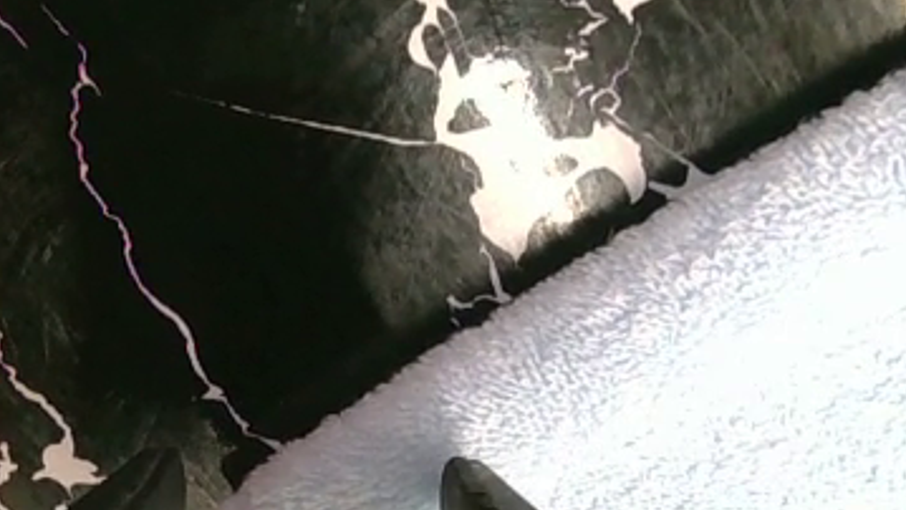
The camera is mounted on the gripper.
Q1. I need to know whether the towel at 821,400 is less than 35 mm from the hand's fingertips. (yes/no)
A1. No

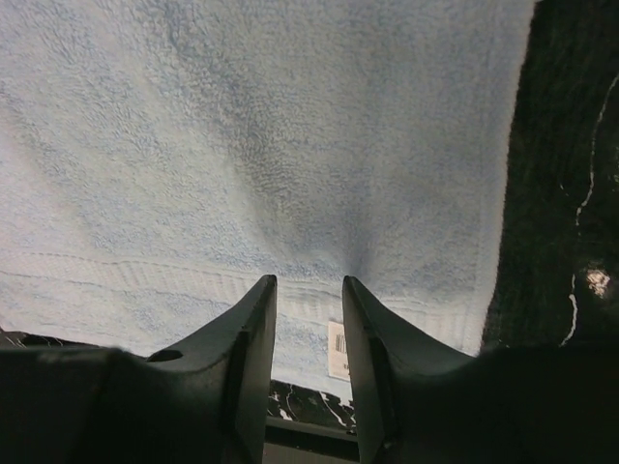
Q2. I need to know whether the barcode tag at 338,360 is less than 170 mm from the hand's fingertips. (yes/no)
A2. Yes

